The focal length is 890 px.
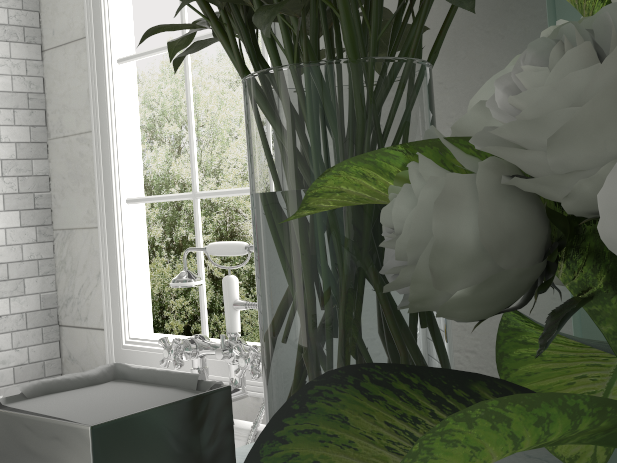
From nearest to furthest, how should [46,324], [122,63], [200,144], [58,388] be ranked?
[58,388]
[122,63]
[46,324]
[200,144]

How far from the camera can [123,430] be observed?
51cm

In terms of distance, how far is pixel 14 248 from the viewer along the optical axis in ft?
11.2

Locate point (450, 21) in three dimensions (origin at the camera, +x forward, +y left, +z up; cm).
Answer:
(60, -10, 14)

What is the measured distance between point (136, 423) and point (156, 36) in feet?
36.3

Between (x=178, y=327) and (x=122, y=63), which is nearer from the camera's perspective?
(x=122, y=63)

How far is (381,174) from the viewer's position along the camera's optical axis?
418mm

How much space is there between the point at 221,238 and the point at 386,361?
10.0 m

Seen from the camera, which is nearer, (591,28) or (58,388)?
(591,28)

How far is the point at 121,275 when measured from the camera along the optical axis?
324cm

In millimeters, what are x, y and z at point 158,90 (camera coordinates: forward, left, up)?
(11156, 1916, 1800)

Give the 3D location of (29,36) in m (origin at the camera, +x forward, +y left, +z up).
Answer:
(3.48, 1.12, 0.78)

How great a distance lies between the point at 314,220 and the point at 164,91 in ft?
35.5

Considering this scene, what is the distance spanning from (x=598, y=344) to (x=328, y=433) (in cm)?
19

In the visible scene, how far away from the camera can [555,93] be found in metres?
0.33

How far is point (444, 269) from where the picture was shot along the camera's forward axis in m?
0.36

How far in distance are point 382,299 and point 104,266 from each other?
2877 mm

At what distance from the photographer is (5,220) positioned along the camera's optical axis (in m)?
3.40

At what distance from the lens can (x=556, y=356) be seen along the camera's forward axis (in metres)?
0.56

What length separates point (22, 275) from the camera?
3.44 meters

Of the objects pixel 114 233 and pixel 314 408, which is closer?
pixel 314 408

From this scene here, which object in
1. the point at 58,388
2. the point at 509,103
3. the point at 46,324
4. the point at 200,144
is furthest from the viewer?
the point at 200,144

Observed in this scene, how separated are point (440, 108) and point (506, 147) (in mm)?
483
